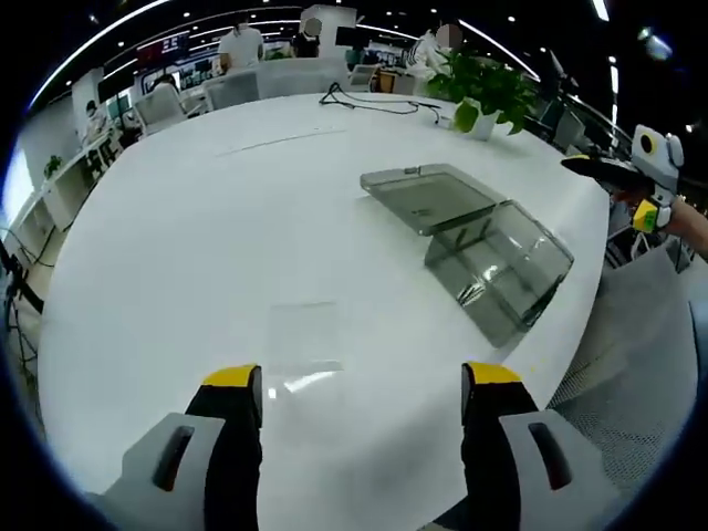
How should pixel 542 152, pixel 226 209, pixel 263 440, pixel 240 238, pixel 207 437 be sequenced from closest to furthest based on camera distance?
pixel 207 437 → pixel 263 440 → pixel 240 238 → pixel 226 209 → pixel 542 152

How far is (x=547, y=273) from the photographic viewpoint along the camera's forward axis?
0.737 ft

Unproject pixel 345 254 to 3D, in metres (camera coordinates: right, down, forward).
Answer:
(-0.013, -0.009, 0.219)

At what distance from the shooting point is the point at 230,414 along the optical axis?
0.063m

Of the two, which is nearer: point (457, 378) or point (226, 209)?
point (457, 378)

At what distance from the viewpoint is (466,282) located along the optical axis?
0.173m

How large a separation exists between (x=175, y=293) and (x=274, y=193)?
17.3 centimetres

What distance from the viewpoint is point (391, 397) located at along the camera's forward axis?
0.460 ft

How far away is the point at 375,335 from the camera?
17.0 centimetres

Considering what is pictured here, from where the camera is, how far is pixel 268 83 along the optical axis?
2.443ft

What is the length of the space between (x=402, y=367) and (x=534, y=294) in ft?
0.588

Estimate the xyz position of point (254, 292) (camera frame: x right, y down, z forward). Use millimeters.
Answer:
(-88, 24, 183)

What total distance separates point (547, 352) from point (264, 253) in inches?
11.69

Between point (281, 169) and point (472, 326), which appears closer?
point (472, 326)

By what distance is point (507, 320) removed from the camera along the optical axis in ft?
0.469

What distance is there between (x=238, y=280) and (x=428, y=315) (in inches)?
6.60

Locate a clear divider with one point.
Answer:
[300,345]

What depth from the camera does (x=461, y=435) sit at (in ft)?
0.398
